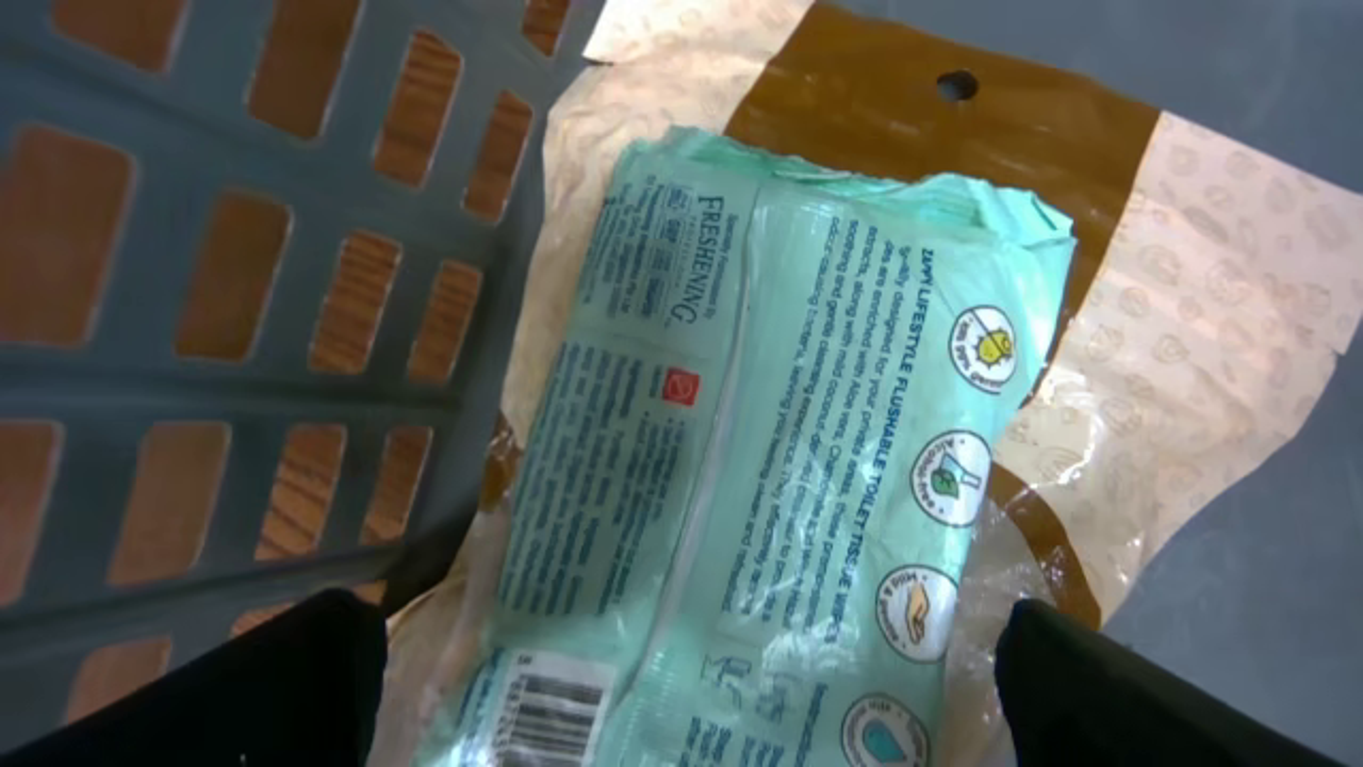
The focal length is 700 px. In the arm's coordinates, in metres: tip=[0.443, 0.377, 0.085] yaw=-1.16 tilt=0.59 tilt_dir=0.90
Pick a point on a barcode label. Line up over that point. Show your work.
Barcode label: pixel (556, 699)
Where the gripper would land: (687, 620)
Gap right in the picture ≈ -0.018 m
Gap up in the picture ≈ -0.012 m
Picture right, in the arm's axes = (cos(yaw), sin(yaw)) = (cos(-1.16), sin(-1.16)) = (0.399, -0.917)
Picture up, in the arm's axes = (-sin(yaw), cos(yaw)) = (0.917, 0.399)
Move = gap right * picture right + gap up * picture up = -0.018 * (0.399, -0.917) + (-0.012) * (0.917, 0.399) = (-0.018, 0.012) m
Target = tip + move = (0.443, 0.377) + (-0.018, 0.012) = (0.425, 0.389) m
Length of the move = sqrt((-0.018)^2 + 0.012^2) = 0.022 m
Lined up to begin with (within 0.02 m)? 0.022 >= 0.02, so no
